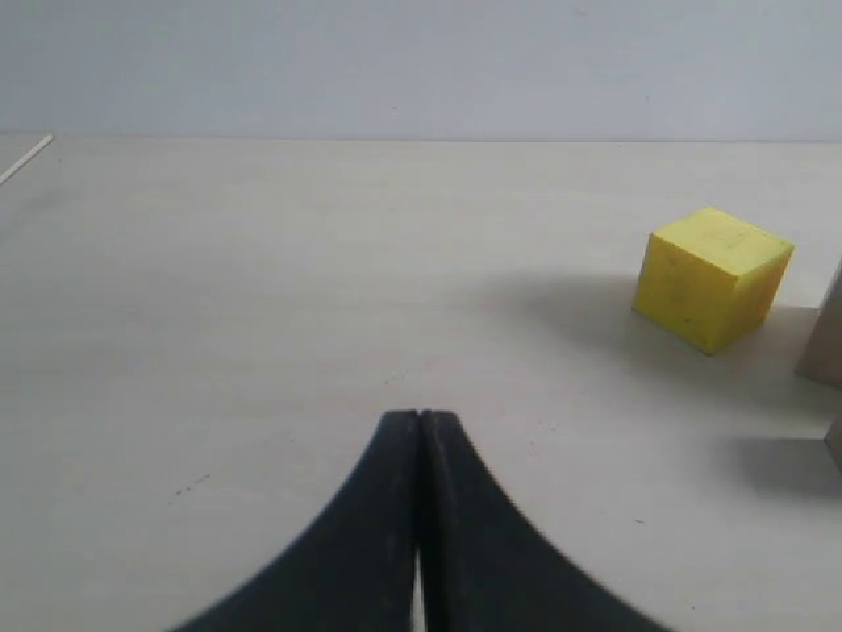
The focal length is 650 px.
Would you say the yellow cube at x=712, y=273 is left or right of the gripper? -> right
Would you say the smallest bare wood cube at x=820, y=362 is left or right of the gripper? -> right
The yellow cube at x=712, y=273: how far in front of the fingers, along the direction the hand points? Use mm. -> 253
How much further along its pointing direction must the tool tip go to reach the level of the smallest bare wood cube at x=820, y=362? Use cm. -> 25.2
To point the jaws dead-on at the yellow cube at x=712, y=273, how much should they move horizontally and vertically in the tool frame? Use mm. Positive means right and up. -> 167, -53
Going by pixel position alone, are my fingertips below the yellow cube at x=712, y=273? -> yes
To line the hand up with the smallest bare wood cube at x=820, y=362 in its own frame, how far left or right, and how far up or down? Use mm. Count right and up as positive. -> 240, -109
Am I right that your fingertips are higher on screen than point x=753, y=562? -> yes
